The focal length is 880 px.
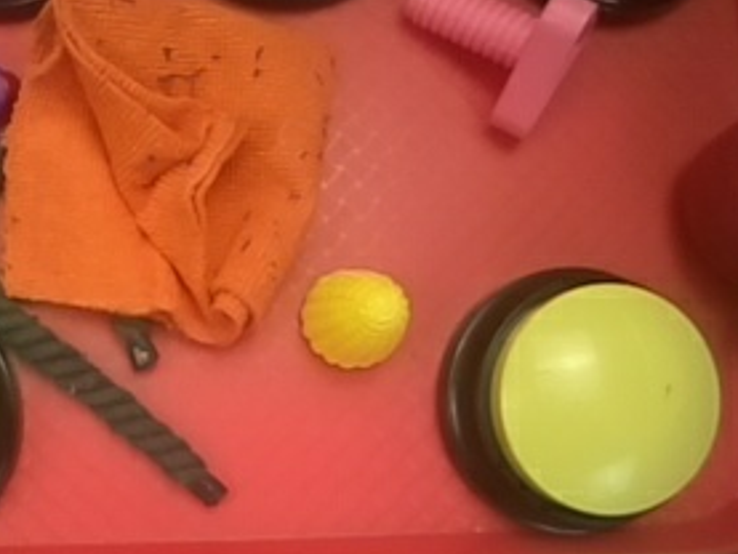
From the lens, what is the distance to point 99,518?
0.276m

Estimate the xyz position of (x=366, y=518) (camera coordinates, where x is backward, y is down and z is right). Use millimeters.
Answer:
(-294, 80, 1)

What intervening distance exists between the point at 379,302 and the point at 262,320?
4.3cm

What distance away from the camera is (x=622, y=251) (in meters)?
0.328

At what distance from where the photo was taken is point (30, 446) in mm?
275

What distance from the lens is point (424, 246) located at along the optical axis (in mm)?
313

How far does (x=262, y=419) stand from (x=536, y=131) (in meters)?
0.138

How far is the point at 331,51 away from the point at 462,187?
0.213 ft

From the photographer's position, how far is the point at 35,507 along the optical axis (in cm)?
27.2

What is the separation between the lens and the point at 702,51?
34.9cm

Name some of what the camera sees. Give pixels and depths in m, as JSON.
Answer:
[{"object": "corn", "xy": [355, 318], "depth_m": 0.280}, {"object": "yellow button", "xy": [600, 400], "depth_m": 0.279}]

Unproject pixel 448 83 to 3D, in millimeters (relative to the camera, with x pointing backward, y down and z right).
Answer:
(-325, -67, 27)

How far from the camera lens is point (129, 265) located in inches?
10.84

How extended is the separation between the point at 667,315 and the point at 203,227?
0.145 metres

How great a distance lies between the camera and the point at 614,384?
280mm
